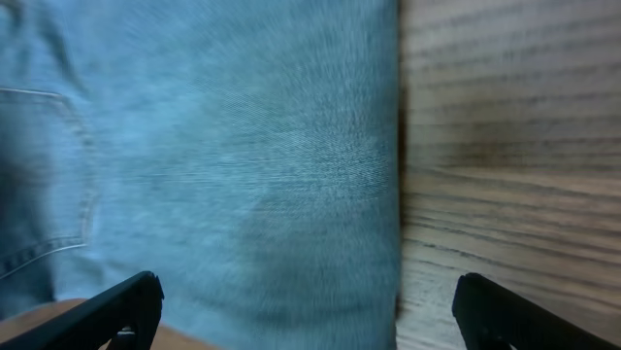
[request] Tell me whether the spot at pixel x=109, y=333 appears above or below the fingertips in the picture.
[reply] The spot at pixel x=109, y=333 appears below the fingertips in the picture.
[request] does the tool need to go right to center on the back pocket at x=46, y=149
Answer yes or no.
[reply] No
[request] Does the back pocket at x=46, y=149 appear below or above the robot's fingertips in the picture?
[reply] The back pocket at x=46, y=149 appears above the robot's fingertips in the picture.
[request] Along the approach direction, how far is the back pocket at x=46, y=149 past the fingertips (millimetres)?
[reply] That'd be 168 millimetres.
